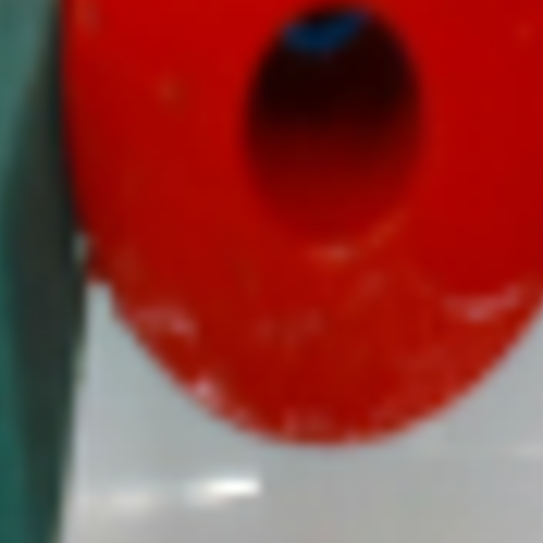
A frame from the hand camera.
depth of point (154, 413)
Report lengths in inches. 12.1 inches
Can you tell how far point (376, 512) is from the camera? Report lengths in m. 0.319 metres
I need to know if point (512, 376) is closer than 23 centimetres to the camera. nope
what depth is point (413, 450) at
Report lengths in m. 0.312 metres
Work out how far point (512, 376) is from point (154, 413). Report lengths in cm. 12.0 centimetres
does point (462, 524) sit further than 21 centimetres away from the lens yep
